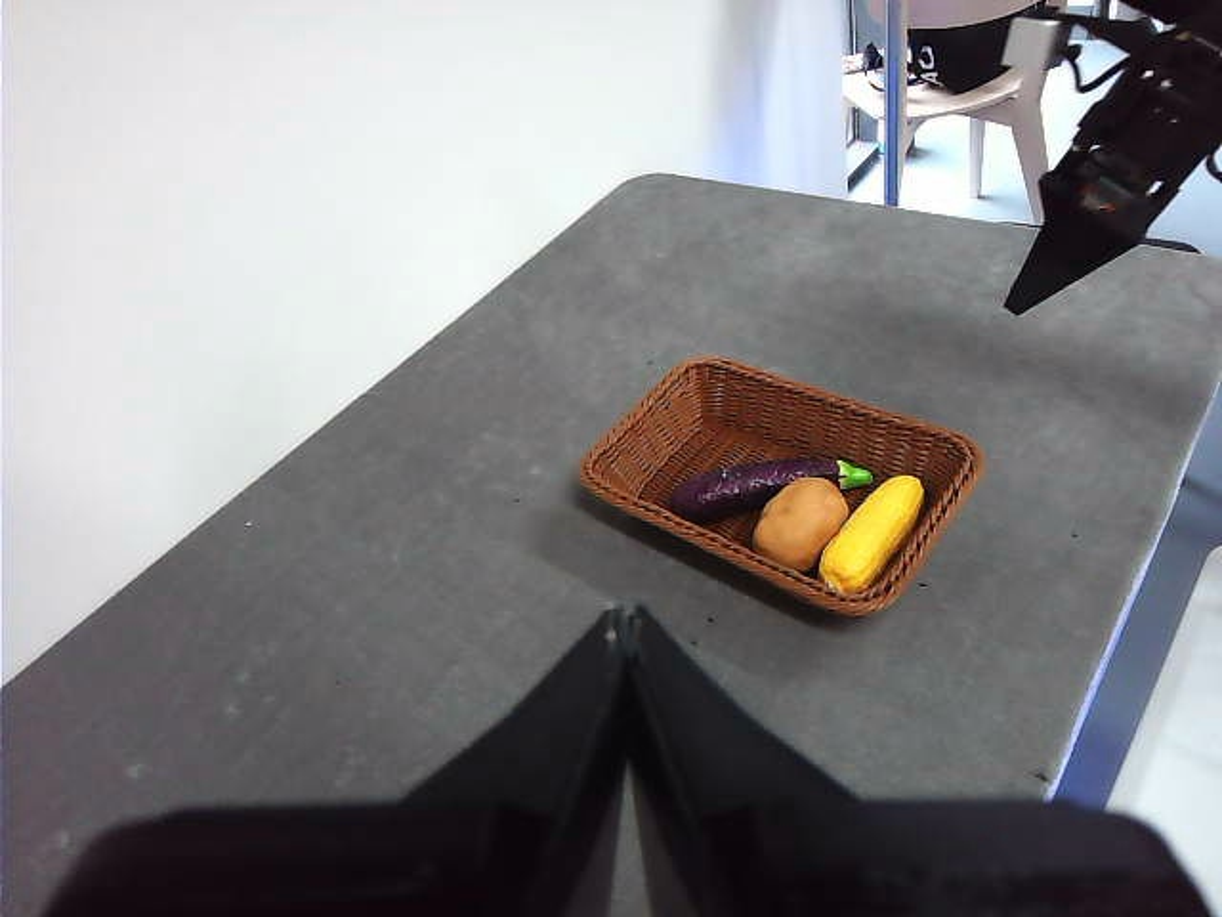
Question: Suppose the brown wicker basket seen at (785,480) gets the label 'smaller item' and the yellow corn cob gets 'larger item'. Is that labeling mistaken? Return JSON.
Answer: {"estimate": "yes"}

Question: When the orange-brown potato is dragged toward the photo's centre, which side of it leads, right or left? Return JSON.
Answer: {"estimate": "left"}

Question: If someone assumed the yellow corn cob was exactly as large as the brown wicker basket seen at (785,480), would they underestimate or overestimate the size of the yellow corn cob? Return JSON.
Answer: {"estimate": "overestimate"}

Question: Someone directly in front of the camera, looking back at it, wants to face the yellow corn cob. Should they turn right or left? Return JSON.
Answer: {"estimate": "left"}

